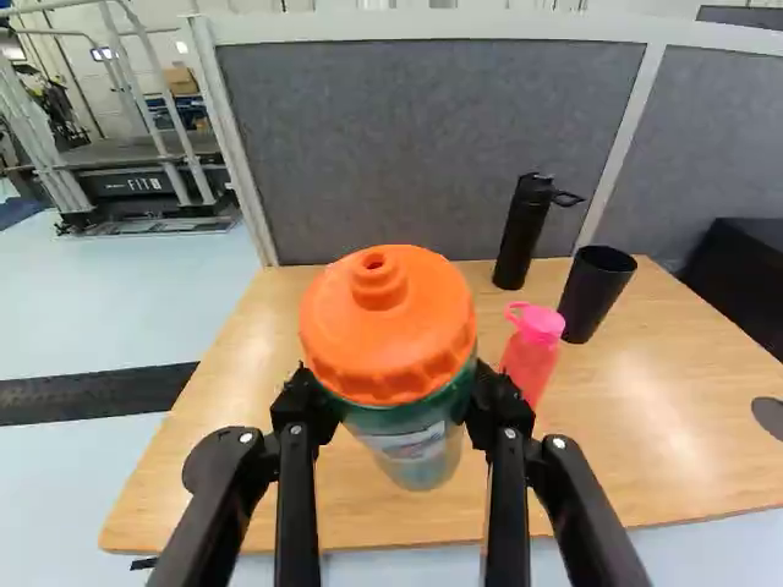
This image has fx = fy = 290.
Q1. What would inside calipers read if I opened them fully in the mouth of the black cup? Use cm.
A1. 8

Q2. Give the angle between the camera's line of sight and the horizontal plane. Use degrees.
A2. 36

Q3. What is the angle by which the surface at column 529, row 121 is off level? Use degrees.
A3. 90

